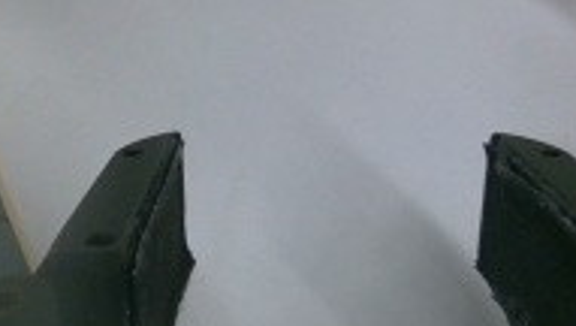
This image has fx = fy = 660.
Weighing the spot at (411, 324) against the spot at (137, 182) for camera distance, the nearer is the spot at (137, 182).
Along the camera's viewing axis, the spot at (327, 83) is 6.1 inches out.
The distance from the spot at (411, 324) to the spot at (375, 86) is 2.1 inches.
Of the spot at (375, 86) and the spot at (76, 52), the more distant from the viewpoint is the spot at (76, 52).
The camera sees the spot at (550, 152) at a depth of 3.6 inches.
